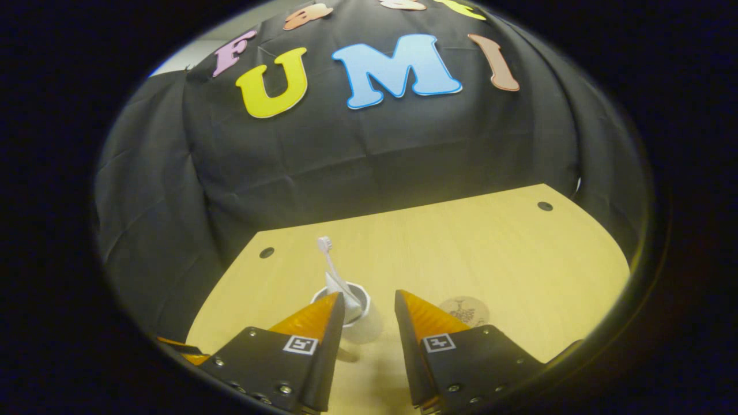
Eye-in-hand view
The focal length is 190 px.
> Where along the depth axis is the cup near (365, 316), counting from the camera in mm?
About 171 mm from the camera.
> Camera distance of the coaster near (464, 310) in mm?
Its depth is about 216 mm.
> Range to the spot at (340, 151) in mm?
527 mm or so.
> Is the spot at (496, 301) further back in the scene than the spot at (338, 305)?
Yes
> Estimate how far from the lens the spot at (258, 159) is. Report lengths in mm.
The depth is 543 mm.
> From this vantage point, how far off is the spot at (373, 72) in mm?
Its depth is about 387 mm.
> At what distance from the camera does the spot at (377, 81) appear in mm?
405 mm, roughly.
